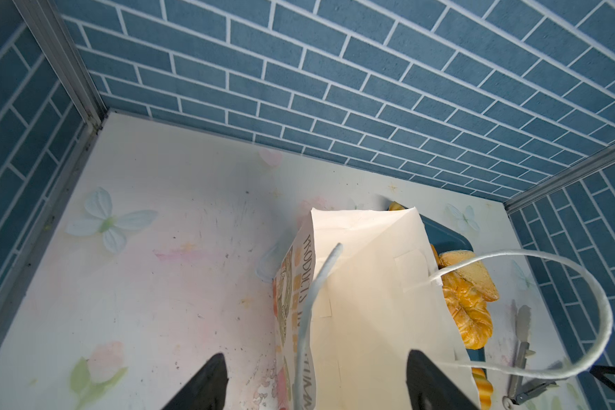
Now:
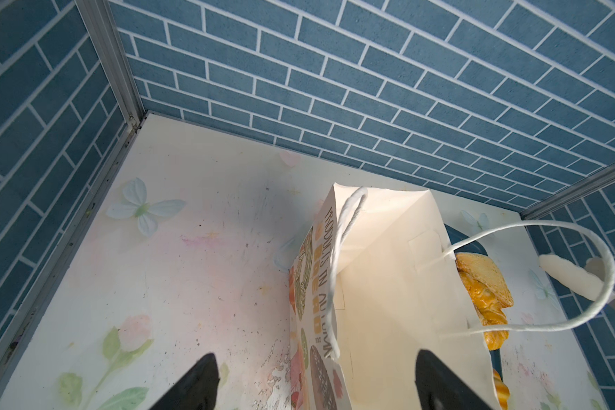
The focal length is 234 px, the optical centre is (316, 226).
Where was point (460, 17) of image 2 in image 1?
[447, 6]
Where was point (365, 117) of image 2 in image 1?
[348, 112]
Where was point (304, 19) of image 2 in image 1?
[278, 7]
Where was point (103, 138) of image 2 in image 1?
[58, 142]
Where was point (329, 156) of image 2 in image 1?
[313, 152]
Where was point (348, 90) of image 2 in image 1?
[330, 84]
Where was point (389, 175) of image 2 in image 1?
[375, 171]
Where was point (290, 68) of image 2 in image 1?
[266, 61]
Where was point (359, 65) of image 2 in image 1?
[341, 57]
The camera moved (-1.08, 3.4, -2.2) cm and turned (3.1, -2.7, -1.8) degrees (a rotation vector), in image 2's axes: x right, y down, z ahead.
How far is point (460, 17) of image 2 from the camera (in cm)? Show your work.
In image 1: (447, 6)
Lens distortion: small, but non-square pixels can throw off triangulation
Depth by eye ≈ 37.9 cm
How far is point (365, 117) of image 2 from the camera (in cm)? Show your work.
In image 1: (348, 112)
Lens distortion: small, but non-square pixels can throw off triangulation
Depth by eye ≈ 53.5 cm
